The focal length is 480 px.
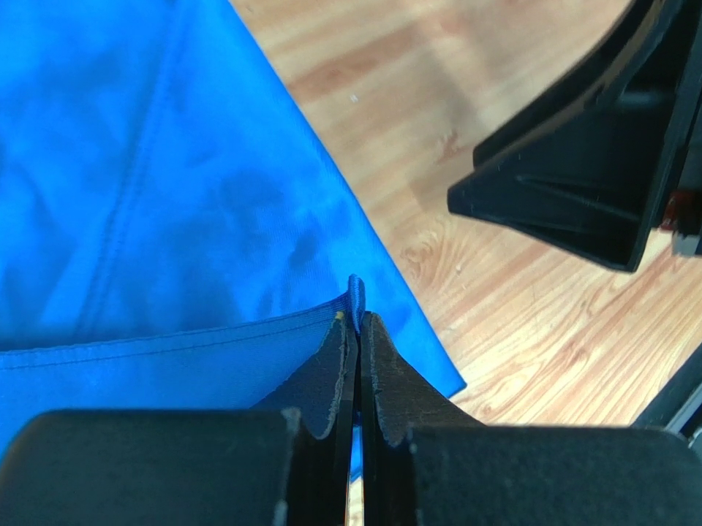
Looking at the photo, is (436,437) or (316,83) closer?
(436,437)

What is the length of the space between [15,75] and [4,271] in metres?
0.079

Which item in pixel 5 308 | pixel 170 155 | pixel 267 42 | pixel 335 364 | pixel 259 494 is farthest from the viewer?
pixel 267 42

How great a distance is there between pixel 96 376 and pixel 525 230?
0.177 meters

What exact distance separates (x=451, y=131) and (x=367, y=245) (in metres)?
0.087

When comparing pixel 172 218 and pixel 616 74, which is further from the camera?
pixel 172 218

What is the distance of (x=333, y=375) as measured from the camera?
94 mm

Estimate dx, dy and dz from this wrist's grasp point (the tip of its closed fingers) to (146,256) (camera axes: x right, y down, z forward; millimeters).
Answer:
(-88, -23, 52)

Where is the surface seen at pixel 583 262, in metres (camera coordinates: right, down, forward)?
(0.143, 0.000, 0.286)

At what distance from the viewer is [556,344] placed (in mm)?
272

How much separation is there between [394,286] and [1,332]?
0.537ft

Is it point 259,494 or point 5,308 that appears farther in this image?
point 5,308

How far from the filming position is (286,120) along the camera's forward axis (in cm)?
22.4

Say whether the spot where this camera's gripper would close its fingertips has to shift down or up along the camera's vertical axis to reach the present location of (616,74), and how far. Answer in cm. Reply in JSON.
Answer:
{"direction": "up", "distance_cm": 7.7}

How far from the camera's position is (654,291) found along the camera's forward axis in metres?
0.306

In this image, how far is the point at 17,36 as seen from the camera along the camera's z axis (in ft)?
0.638

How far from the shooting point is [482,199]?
200 mm

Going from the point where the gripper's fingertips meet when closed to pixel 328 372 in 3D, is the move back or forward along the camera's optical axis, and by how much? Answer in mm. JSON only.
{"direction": "back", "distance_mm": 53}

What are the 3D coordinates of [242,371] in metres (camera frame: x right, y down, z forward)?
(-0.038, 0.038, 0.168)

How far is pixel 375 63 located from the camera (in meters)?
0.252

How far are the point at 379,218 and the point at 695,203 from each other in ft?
0.436

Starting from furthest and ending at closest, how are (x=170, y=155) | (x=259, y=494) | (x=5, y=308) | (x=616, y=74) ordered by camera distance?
(x=170, y=155)
(x=5, y=308)
(x=616, y=74)
(x=259, y=494)

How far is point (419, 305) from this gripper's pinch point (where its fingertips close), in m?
0.095

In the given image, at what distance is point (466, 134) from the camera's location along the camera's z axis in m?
0.267

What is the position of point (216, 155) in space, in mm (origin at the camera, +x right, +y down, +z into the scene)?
(-61, -49, 216)

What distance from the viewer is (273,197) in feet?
0.727

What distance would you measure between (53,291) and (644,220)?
0.725ft
